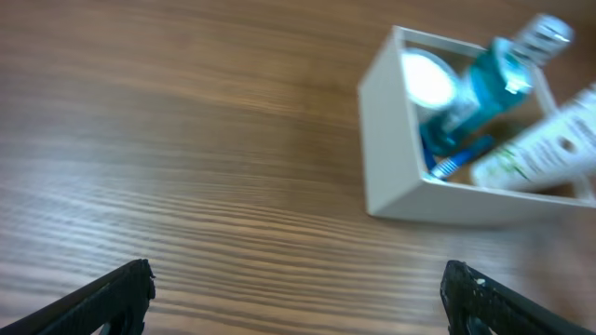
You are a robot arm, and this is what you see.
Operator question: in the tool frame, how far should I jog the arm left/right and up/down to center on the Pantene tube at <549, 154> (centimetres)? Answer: right 23.3 cm, down 3.9 cm
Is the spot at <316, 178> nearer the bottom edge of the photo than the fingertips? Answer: no
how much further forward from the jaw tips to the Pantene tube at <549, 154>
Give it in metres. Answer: 0.184 m
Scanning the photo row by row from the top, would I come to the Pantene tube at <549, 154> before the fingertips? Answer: yes
